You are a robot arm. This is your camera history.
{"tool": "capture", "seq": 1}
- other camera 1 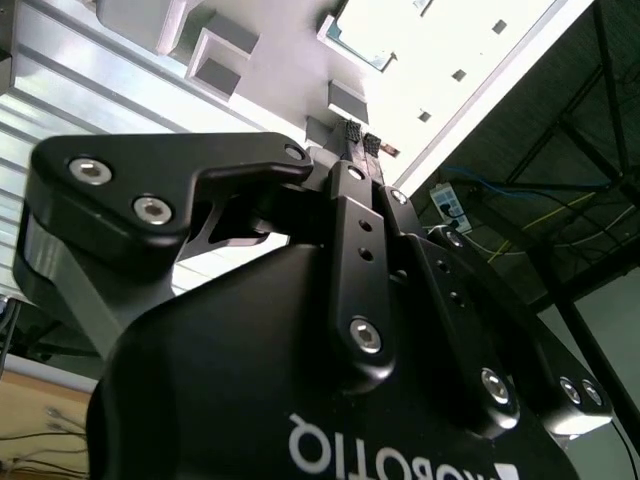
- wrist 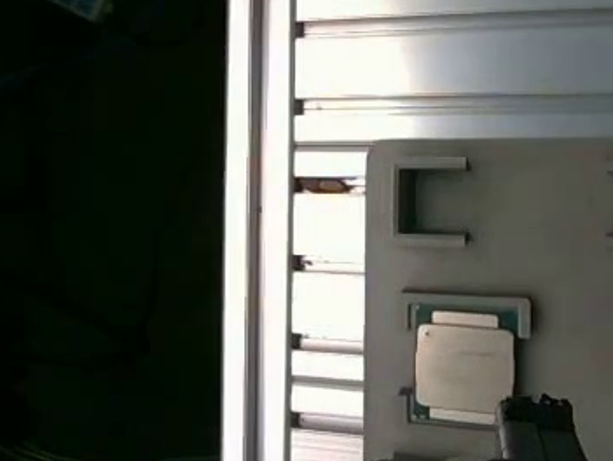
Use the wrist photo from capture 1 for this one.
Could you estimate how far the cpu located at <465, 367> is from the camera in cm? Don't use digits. Thirty-two centimetres
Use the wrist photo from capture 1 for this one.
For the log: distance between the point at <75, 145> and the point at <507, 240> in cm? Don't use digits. One hundred six centimetres
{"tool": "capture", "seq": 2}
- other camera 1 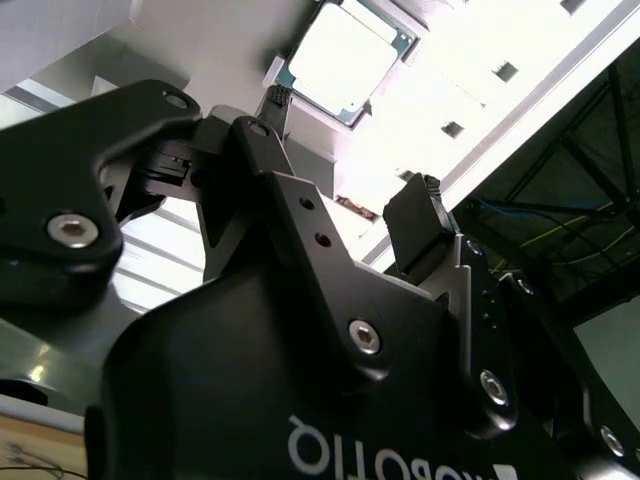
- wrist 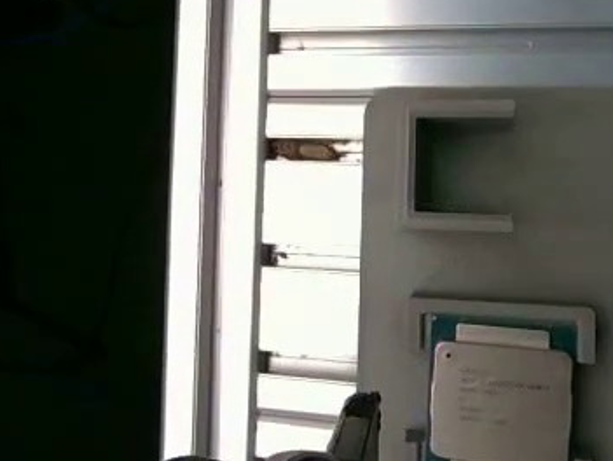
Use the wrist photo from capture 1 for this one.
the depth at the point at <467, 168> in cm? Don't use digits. Thirty centimetres
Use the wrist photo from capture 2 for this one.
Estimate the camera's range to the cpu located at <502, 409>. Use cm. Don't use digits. Twenty-three centimetres
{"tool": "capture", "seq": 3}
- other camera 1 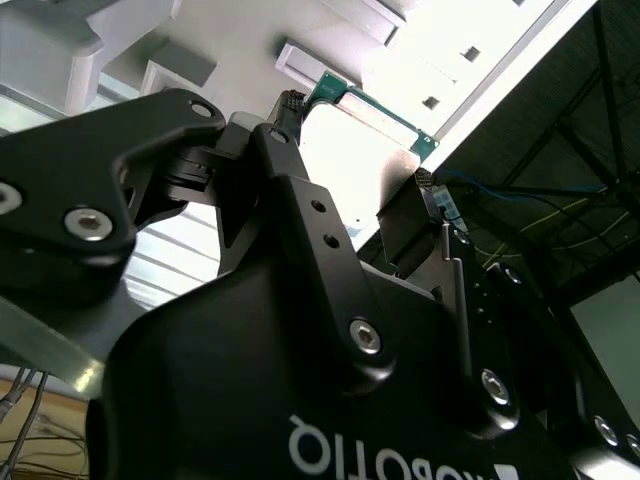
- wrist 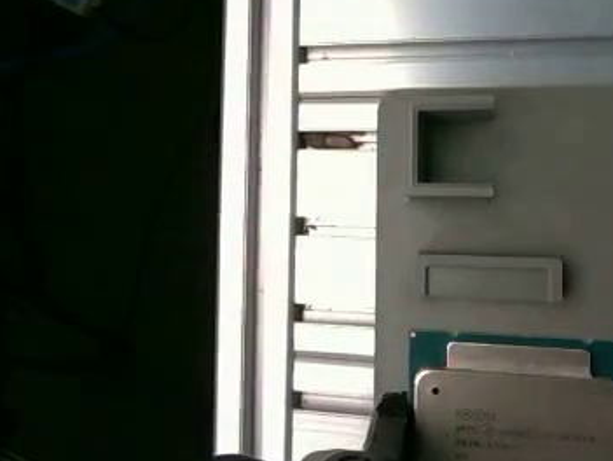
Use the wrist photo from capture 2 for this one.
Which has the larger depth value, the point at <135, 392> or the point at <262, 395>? The point at <135, 392>
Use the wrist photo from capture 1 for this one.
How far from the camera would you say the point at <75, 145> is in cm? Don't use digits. One hundred twenty-four centimetres
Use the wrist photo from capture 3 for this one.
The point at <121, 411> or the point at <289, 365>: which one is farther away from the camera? The point at <121, 411>
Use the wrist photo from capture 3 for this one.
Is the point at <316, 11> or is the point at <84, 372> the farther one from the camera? The point at <84, 372>
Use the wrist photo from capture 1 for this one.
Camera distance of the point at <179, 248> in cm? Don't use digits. One hundred twenty centimetres
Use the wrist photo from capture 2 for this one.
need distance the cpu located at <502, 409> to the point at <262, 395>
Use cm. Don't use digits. Nine centimetres
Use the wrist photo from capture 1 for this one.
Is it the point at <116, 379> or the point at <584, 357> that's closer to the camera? The point at <584, 357>
